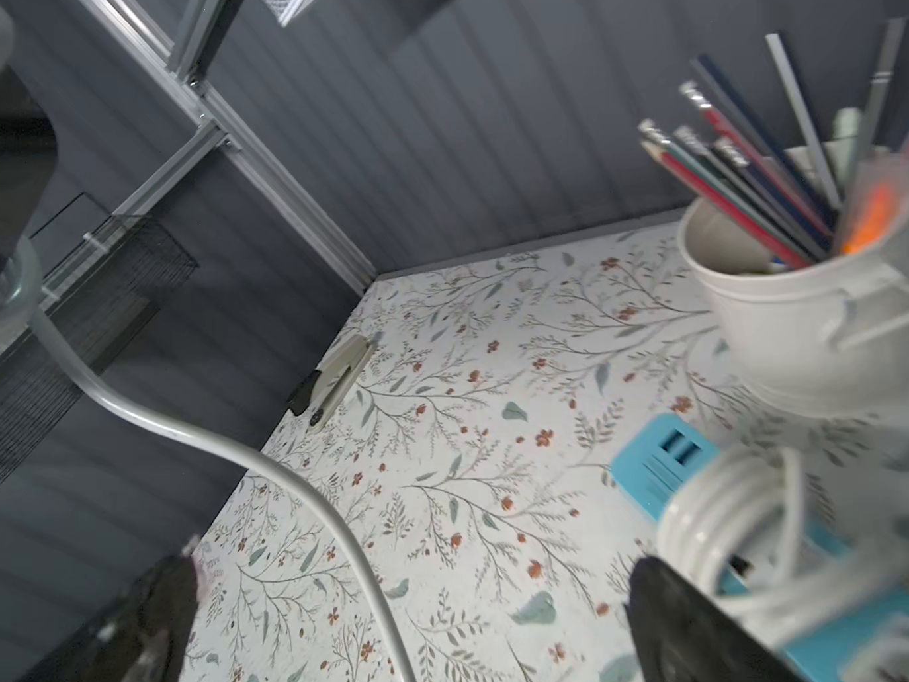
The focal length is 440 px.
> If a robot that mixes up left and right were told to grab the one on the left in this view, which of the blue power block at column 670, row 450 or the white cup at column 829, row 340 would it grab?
the white cup
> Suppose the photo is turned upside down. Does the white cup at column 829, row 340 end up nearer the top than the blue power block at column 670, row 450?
no
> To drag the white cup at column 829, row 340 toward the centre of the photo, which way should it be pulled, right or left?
left
